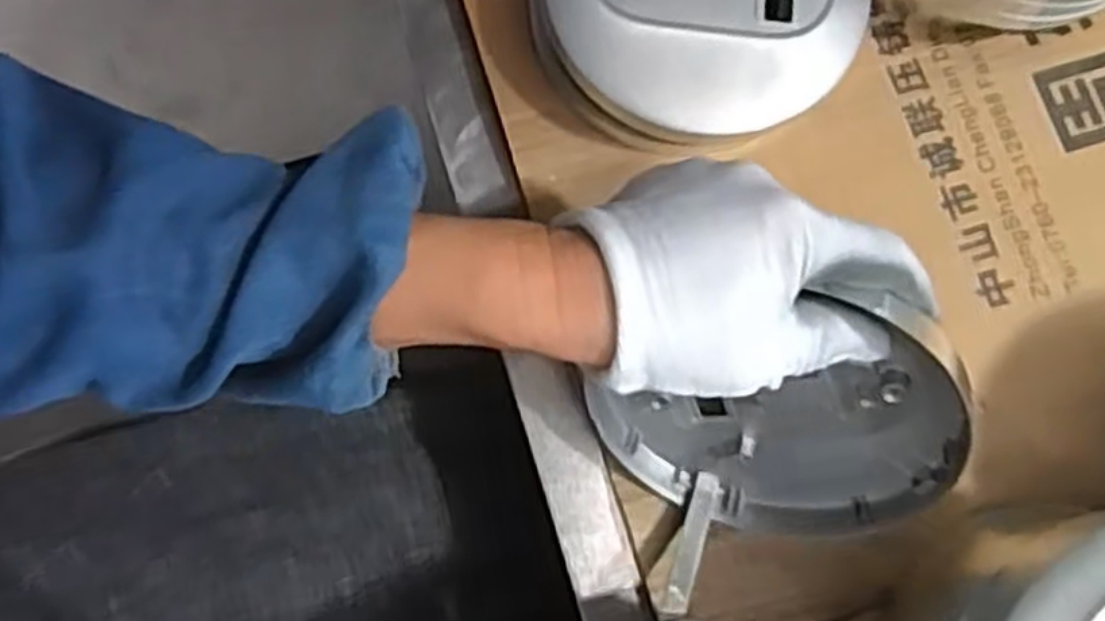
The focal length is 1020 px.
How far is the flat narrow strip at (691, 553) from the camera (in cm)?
39.7
